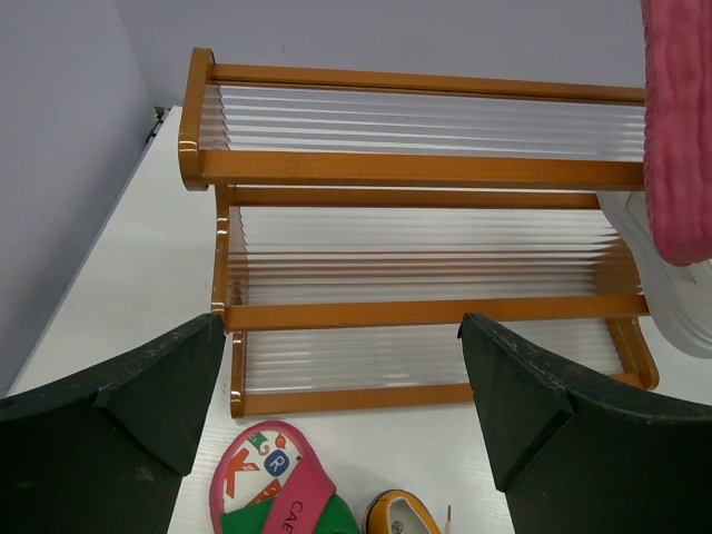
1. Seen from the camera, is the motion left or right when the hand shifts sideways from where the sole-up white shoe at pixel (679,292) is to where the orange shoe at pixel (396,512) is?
Left.
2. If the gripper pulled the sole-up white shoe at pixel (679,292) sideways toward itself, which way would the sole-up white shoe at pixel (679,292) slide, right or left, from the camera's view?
Left.
